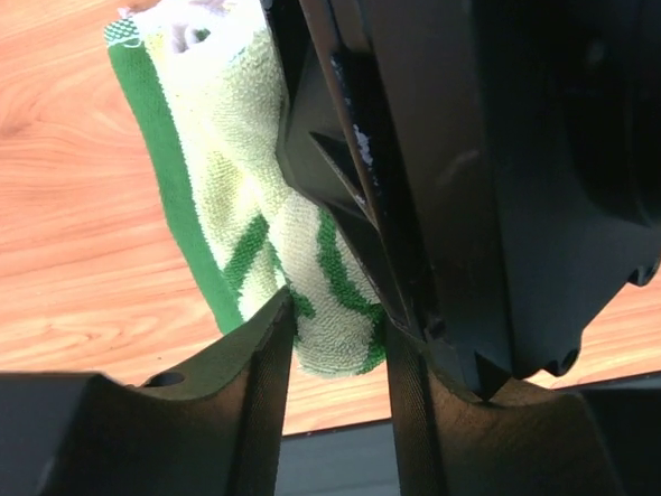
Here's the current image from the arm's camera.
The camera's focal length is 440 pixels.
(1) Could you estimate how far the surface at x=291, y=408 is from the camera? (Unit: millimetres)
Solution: Roughly 214 millimetres.
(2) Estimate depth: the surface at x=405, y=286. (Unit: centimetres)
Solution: 7.3 centimetres or so.
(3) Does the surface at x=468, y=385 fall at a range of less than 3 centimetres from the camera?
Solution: no
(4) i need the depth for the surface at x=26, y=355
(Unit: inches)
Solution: It's 8.2 inches away.
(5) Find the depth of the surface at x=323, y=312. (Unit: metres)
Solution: I'd say 0.138 metres.
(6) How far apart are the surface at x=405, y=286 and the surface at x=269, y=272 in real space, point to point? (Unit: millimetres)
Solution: About 109 millimetres.
